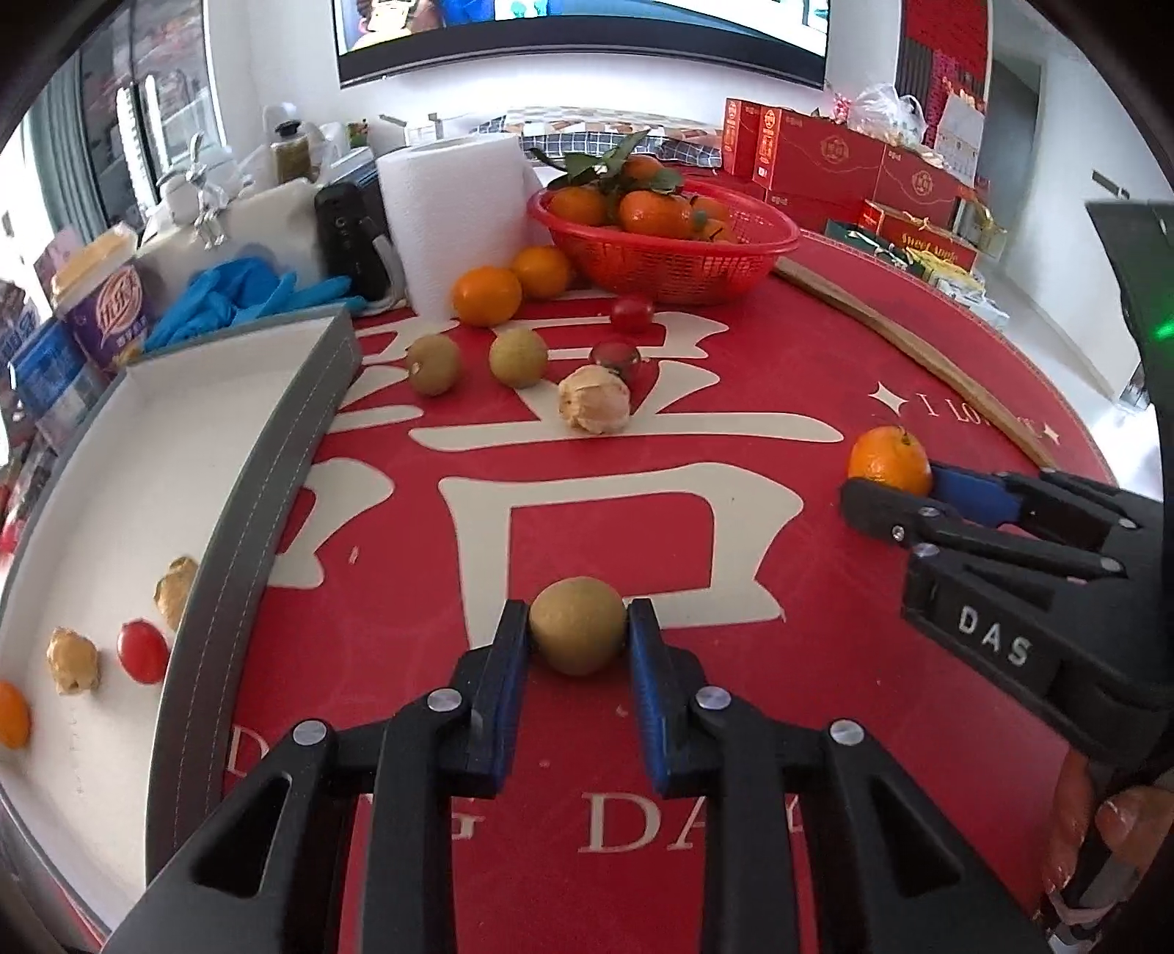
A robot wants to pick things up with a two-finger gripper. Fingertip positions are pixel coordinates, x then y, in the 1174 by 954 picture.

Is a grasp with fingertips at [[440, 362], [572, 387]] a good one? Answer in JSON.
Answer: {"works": false, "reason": "blocked"}

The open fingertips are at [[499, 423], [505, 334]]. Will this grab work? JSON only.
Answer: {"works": true}

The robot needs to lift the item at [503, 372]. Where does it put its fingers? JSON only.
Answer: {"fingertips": [[466, 409], [559, 339]]}

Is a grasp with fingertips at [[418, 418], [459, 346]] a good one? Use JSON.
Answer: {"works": true}

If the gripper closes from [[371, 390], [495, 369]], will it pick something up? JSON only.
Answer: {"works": false, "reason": "blocked"}

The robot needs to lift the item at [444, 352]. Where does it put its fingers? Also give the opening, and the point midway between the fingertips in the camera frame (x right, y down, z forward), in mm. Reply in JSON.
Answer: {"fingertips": [[429, 426], [468, 341]], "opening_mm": 62, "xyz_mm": [-56, -54, 189]}

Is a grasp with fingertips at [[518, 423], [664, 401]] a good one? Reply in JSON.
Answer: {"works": true}

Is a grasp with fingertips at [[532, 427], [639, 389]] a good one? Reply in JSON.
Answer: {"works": true}

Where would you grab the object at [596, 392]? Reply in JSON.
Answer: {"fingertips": [[546, 441], [643, 396]]}

